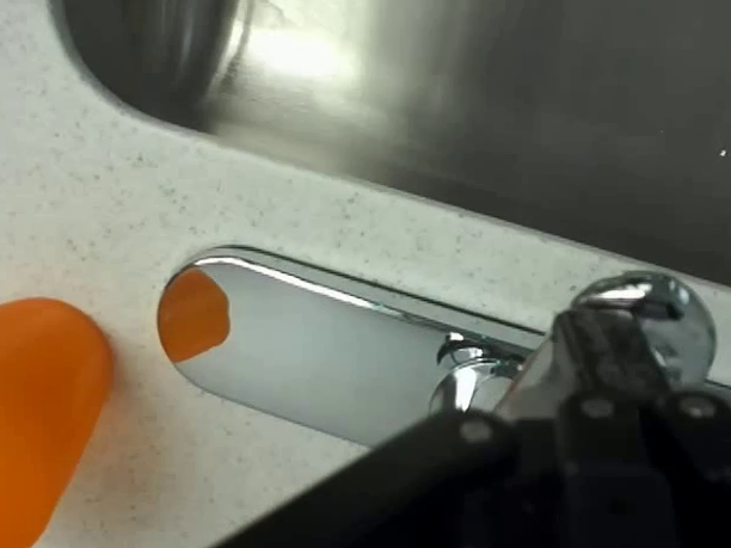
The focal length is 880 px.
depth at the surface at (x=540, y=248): 31.3 cm
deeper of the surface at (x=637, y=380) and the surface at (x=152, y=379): The surface at (x=152, y=379)
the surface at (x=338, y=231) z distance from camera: 32.0 cm
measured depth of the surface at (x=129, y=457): 36.2 cm
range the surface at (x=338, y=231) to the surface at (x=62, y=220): 10.2 cm
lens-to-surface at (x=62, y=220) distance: 33.2 cm
